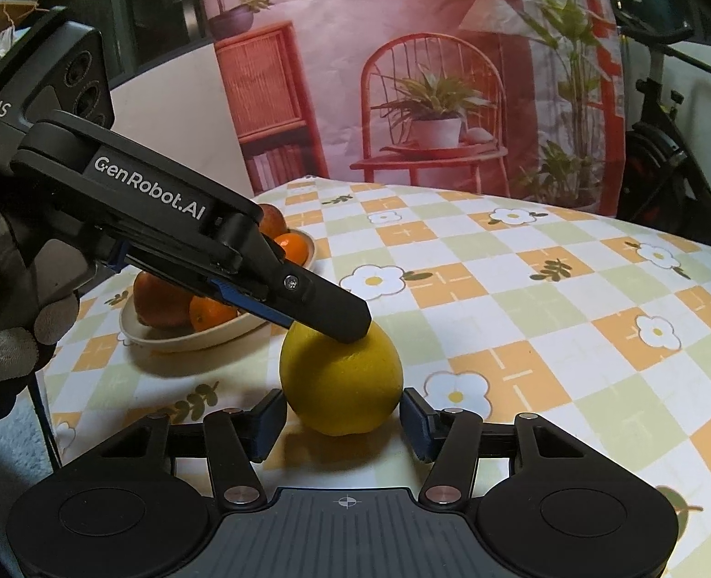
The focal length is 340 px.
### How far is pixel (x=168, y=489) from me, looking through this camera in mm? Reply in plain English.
From the lens, pixel (x=168, y=489) is about 50mm away.

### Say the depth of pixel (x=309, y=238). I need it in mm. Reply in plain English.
The z-distance from the camera to pixel (x=309, y=238) is 318mm.

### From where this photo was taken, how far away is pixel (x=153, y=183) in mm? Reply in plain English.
From where the picture was taken, pixel (x=153, y=183) is about 72mm away.

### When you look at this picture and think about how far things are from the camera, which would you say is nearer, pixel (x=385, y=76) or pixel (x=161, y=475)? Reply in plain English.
In this photo, of pixel (x=385, y=76) and pixel (x=161, y=475), the one closer to the camera is pixel (x=161, y=475).

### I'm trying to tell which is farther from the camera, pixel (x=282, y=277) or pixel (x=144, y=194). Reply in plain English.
Between pixel (x=144, y=194) and pixel (x=282, y=277), the one that lies farther from the camera is pixel (x=282, y=277).

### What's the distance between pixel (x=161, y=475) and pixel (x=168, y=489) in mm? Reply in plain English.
The real-world distance between pixel (x=161, y=475) and pixel (x=168, y=489) is approximately 5mm.

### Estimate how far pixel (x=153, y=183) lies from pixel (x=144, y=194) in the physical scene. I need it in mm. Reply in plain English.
A straight line from pixel (x=144, y=194) to pixel (x=153, y=183) would be 4mm long.

